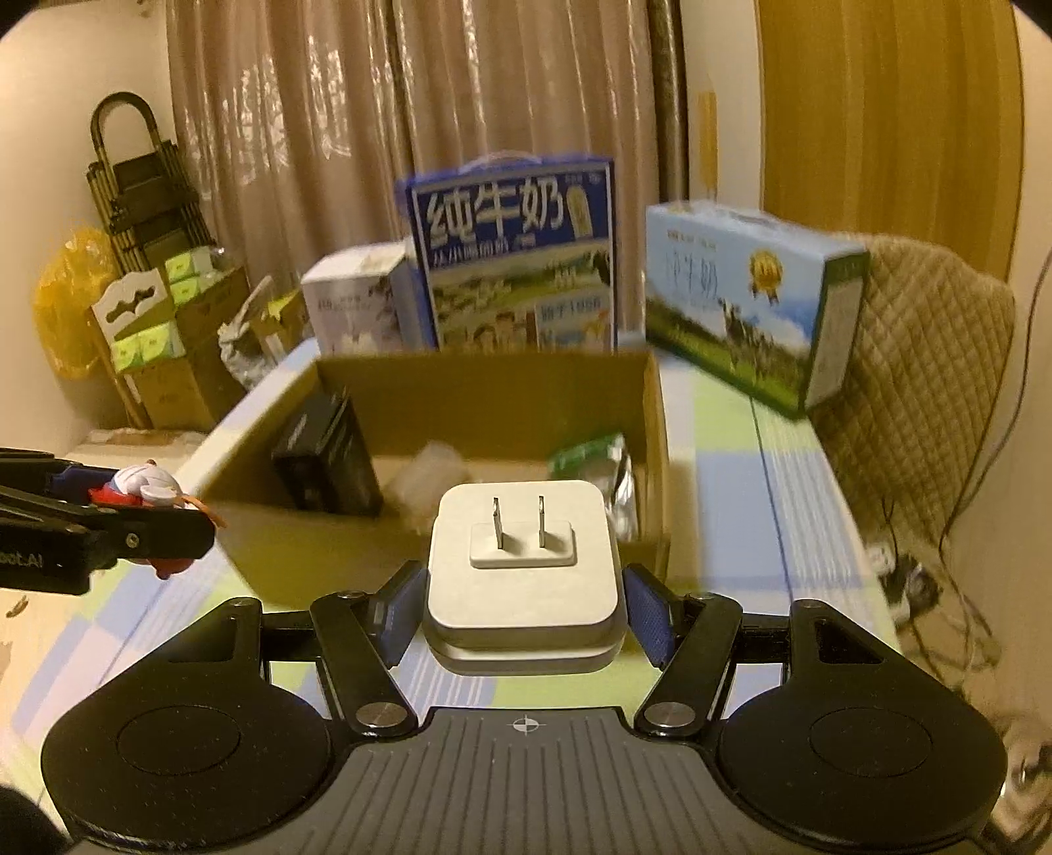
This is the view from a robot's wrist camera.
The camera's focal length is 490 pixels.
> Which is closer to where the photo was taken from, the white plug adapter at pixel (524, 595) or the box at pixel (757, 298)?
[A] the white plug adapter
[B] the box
[A]
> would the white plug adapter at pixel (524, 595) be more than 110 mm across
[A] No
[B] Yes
[A]
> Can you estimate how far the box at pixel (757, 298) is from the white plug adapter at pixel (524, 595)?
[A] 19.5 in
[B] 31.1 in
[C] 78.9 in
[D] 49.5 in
[A]
